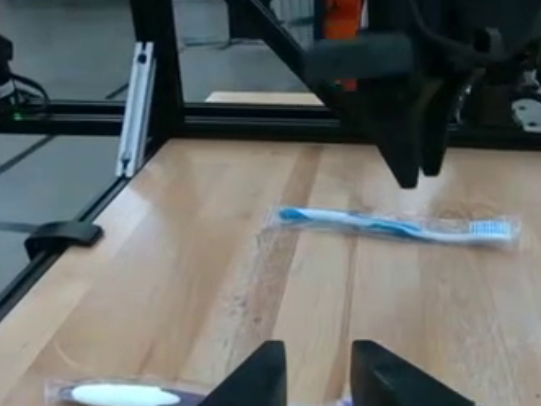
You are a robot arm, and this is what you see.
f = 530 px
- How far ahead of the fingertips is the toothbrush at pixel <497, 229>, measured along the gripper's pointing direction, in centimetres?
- 29.4 cm.
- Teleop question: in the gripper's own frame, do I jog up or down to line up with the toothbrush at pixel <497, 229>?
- Down.
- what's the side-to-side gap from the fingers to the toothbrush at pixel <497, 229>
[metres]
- Right 0.167 m.
